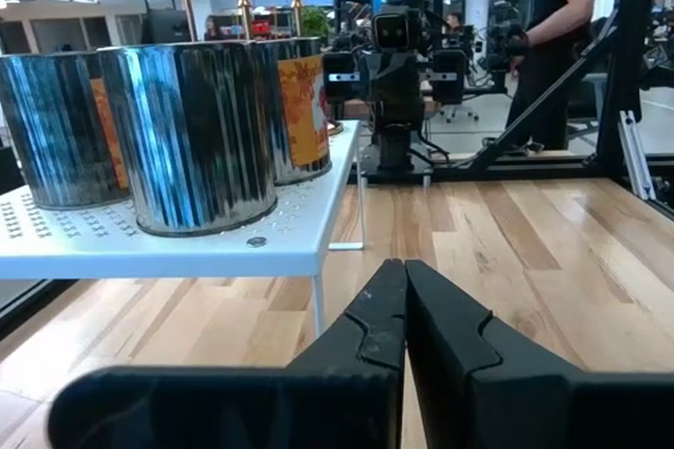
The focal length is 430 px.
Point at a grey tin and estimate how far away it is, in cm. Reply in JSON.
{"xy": [275, 51], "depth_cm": 24.8}
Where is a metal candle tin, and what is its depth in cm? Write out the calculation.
Position in the image: (183, 96)
Edges: (174, 45), (208, 232)
Apparent span = √((208 - 174)² + (232 - 45)²) = 190 px
True span ≈ 9.0 cm
Depth = focal length × true span / apparent span = 430 × 9.0 / 190 = 20.4 cm
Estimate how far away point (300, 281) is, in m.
0.444
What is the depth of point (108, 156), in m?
0.255
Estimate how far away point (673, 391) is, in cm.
3.4
